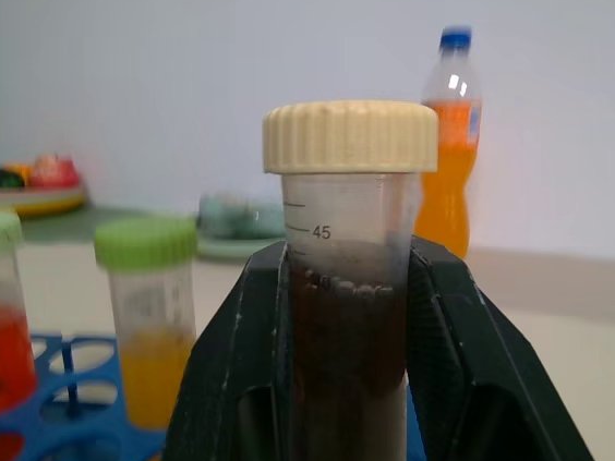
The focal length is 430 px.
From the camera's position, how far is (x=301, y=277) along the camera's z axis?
83 mm

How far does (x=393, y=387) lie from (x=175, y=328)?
3.27 inches

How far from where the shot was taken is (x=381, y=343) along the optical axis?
0.270 feet

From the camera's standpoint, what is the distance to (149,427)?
151 mm

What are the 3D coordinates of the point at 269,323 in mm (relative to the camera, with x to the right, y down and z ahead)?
(-6, 14, 66)

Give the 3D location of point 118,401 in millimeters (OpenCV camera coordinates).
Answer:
(-73, 67, 165)

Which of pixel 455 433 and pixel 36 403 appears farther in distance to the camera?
pixel 36 403

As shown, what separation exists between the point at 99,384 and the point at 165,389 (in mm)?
57

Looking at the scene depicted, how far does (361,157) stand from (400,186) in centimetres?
1.0

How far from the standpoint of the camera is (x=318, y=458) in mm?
87

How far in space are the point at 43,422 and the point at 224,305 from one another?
0.423ft

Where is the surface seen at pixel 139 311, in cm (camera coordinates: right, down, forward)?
(-5.4, 2.6, 13.7)

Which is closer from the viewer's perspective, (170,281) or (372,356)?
(372,356)

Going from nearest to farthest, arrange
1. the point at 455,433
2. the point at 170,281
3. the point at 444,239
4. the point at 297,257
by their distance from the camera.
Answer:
the point at 455,433
the point at 297,257
the point at 170,281
the point at 444,239

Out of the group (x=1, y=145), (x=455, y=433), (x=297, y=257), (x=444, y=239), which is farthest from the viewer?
(x=1, y=145)

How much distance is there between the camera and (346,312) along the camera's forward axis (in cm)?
8.0

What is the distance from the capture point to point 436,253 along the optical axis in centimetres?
8.3

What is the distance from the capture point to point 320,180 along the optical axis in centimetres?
7.6

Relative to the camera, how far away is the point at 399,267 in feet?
0.267

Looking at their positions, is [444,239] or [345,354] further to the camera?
[444,239]

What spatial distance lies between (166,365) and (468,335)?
113mm

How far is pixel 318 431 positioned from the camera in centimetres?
8.6

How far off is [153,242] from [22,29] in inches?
34.57
